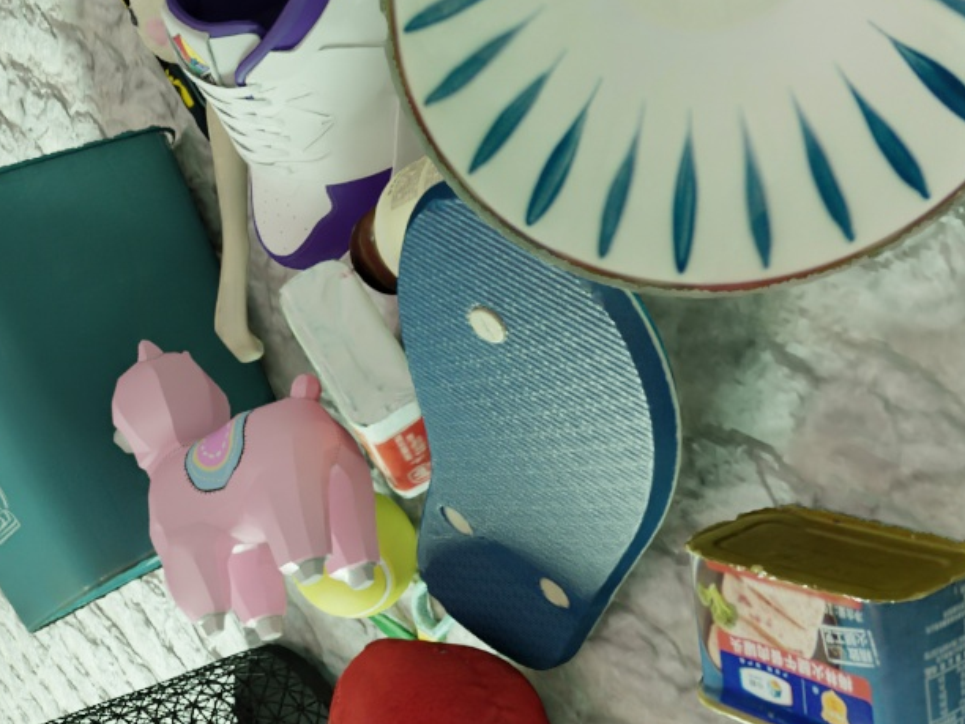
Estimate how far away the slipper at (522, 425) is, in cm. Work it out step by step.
Edges: (470, 208), (507, 657)
Physical size across the line of sight ≈ 17.4 cm
Size in the image = √((507 − 470)² + (657 − 208)²) = 451 px
Focal length ≈ 1450 px
Distance = focal length × physical size ÷ size in the image = 1450 × 17.4 ÷ 451 = 55.9 cm
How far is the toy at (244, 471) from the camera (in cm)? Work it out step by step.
Edges: (187, 353), (189, 621)
Physical size across the line of sight ≈ 12.8 cm
Size in the image = √((189 − 187)² + (621 − 353)²) = 268 px
Distance = focal length × physical size ÷ size in the image = 1450 × 12.8 ÷ 268 = 69.3 cm
